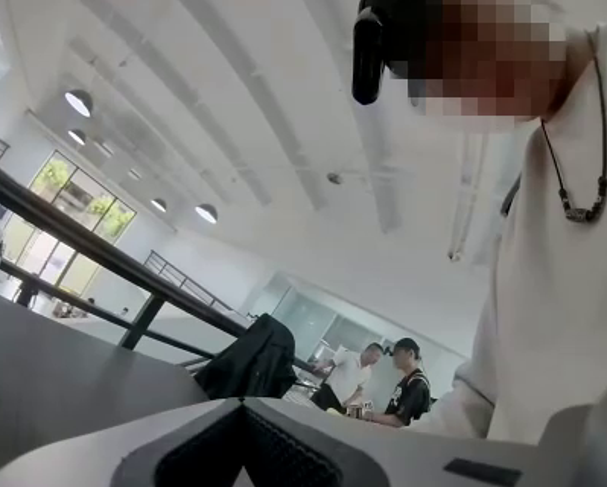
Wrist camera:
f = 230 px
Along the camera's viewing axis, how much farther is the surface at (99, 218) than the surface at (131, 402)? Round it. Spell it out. sixteen feet
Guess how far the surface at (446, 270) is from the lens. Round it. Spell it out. eleven feet
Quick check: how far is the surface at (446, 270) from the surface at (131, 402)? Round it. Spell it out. thirteen feet
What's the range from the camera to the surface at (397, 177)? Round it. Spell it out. eleven feet
